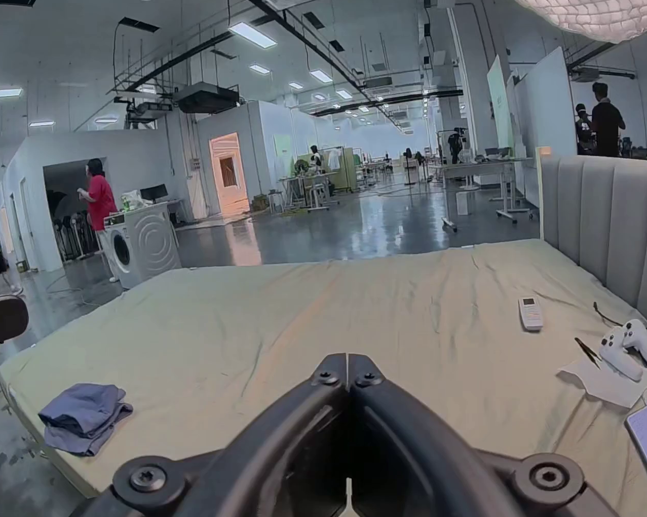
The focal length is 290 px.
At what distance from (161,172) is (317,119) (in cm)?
458.1

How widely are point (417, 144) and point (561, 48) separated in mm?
5192

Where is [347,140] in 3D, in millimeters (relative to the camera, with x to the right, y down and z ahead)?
(604, -3053, 7101)

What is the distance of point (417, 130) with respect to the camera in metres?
6.439

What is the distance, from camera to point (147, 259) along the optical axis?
270.3 cm

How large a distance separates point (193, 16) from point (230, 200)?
489.3cm

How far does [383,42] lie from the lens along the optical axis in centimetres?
633.3

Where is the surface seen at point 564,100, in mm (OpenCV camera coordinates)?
(2164, -1391, 1744)

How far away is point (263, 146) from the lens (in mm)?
6937

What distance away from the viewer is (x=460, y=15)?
4.092 metres

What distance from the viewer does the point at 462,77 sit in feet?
15.369

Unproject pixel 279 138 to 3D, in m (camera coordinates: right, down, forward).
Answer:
(-1.213, -3.132, 7.211)

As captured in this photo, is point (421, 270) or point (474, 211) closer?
point (421, 270)

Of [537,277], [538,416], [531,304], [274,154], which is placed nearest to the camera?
[538,416]

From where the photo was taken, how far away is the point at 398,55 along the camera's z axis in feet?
20.880

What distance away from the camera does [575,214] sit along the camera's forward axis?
68.8 cm

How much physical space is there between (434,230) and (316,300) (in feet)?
8.931

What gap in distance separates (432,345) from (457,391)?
152mm

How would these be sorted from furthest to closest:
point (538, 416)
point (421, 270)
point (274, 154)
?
point (274, 154), point (421, 270), point (538, 416)

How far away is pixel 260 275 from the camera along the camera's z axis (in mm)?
1249

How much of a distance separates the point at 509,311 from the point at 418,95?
7.452 metres

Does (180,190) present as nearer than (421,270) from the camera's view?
No

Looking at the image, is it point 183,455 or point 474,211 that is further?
point 474,211
